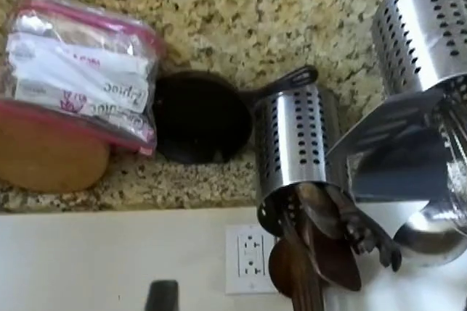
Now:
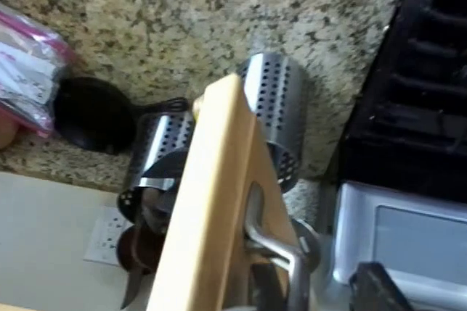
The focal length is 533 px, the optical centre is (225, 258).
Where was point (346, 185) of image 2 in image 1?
out of view
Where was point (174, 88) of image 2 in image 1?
[293, 57]
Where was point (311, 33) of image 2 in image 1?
out of view
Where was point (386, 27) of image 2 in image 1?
out of view
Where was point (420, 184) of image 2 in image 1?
out of view
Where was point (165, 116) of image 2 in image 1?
[287, 95]
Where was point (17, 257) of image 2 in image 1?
hidden
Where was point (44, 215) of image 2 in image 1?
[160, 253]
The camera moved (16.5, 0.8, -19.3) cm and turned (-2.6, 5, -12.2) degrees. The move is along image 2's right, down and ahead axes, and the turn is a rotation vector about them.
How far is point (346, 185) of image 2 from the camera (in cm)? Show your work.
Same point in image 1: out of view, so can't triangulate
Depth by eye ~ 81.3 cm
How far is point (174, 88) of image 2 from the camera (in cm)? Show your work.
Same point in image 1: (293, 57)
Lens distortion: small
Corrected for the turn = (293, 57) rotated by (2.6, -5, 12.2) degrees = (291, 46)
Shift in x = 291 - 174 = 117 px
Pixels from centre = 291 - 225 = 66 px
Depth = (focal length * move right - pixels from centre * move ahead) / shift = (533 * 16.5 - 66 * (-19.3)) / 117 = (8794.5 - (-1273.8)) / 117 = 10068.3 / 117 = 86.1 cm
